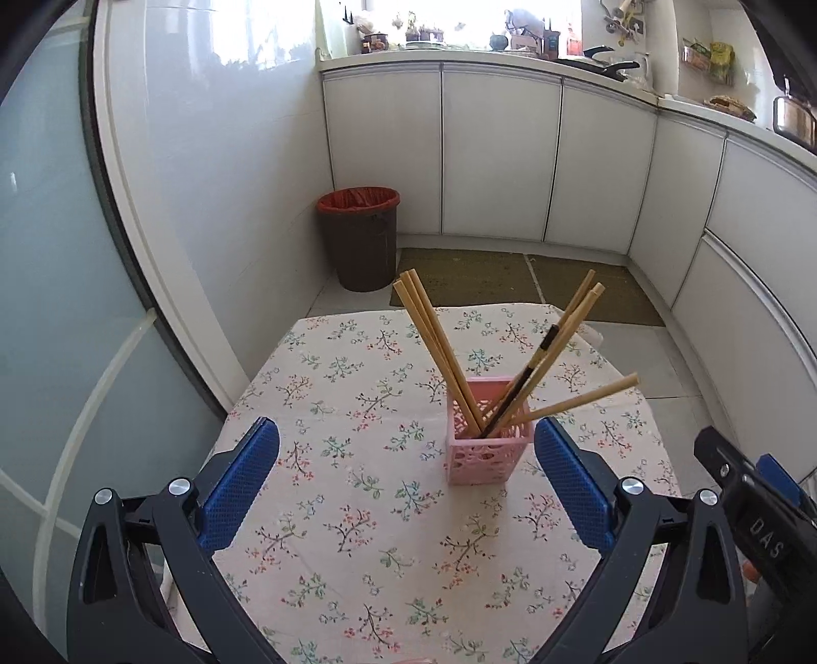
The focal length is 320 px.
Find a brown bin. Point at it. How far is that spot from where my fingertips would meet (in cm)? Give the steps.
Where the fingertips would meet: pixel (407, 415), depth ~ 13.1 cm
Brown bin: pixel (358, 220), depth ~ 85.0 cm
Ahead = object depth - fingertip depth = 85.0 - 13.1 = 71.9 cm
Right of the fingertips ~ -14.1 cm
Down from the fingertips ~ -35.7 cm
Straight-line distance = sqrt(ahead**2 + right**2 + down**2) = sqrt(71.9**2 + (-14.1)**2 + (-35.7)**2) = 81.5 cm
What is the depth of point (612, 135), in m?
0.77
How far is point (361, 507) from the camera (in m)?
0.30
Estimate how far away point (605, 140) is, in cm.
78.6
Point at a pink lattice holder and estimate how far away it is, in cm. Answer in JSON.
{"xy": [472, 459], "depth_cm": 27.2}
